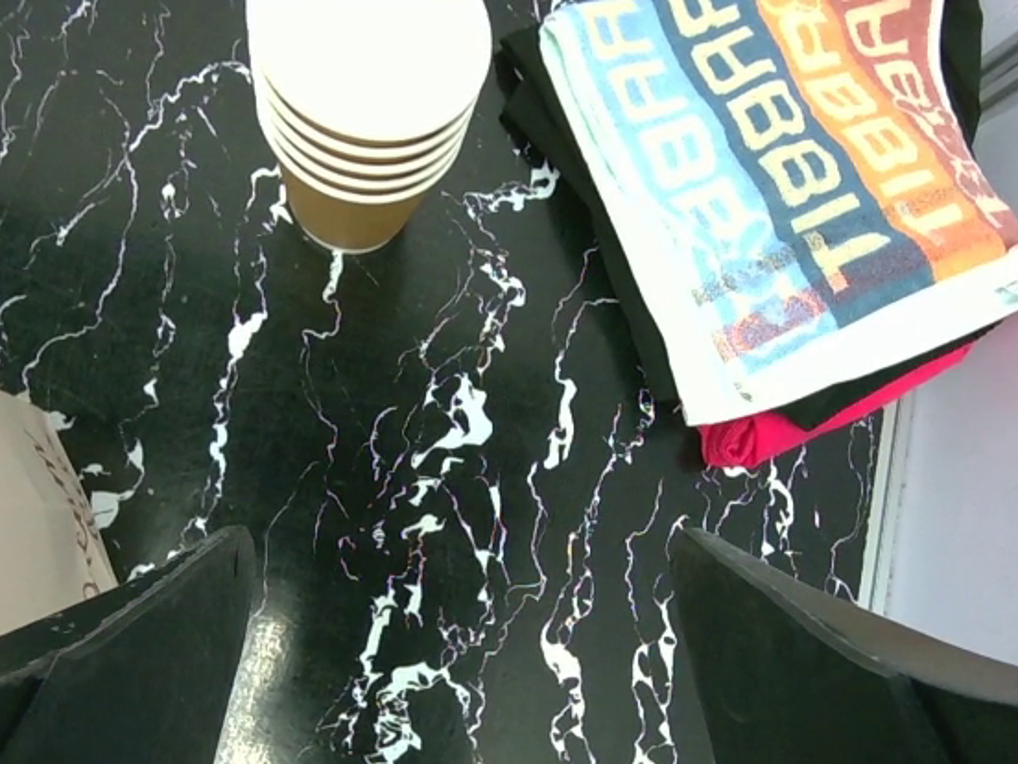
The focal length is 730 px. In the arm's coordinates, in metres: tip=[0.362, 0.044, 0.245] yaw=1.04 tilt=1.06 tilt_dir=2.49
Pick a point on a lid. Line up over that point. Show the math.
Lid: pixel (375, 69)
Going straight down, the gripper lands at: (367, 564)
Error right in the picture ≈ -0.013 m
Error up in the picture ≈ 0.171 m
Picture right, in the arm's axes = (cos(yaw), sin(yaw)) = (cos(1.04), sin(1.04)) = (0.506, 0.862)
Picture up, in the arm's axes = (-sin(yaw), cos(yaw)) = (-0.862, 0.506)
Move = error right × picture right + error up × picture up = -0.013 × (0.506, 0.862) + 0.171 × (-0.862, 0.506) = (-0.154, 0.075) m
Target = tip + move = (0.362, 0.044) + (-0.154, 0.075) = (0.208, 0.119) m
Distance to move = √((-0.154)² + 0.075²) = 0.171 m
Lined up to begin with (within 0.02 m)? 0.171 ≥ 0.02, so no
